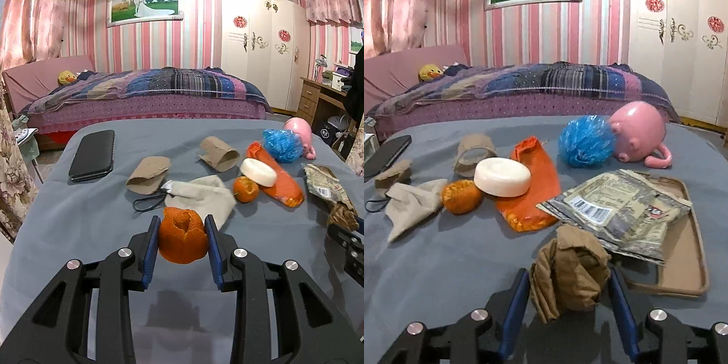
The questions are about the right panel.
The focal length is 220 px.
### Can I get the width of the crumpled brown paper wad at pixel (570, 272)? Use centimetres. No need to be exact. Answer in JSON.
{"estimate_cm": 4}

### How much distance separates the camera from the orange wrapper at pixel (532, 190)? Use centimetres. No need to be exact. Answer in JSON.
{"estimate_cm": 22}

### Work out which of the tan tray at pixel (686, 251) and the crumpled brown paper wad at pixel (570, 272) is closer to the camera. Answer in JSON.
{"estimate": "crumpled brown paper wad"}

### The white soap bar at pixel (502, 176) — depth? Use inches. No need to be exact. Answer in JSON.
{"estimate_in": 8}

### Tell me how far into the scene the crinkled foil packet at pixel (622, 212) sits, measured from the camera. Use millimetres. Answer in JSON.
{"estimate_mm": 167}

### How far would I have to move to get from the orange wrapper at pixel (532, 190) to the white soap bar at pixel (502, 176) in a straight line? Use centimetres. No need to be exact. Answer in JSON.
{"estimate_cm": 3}

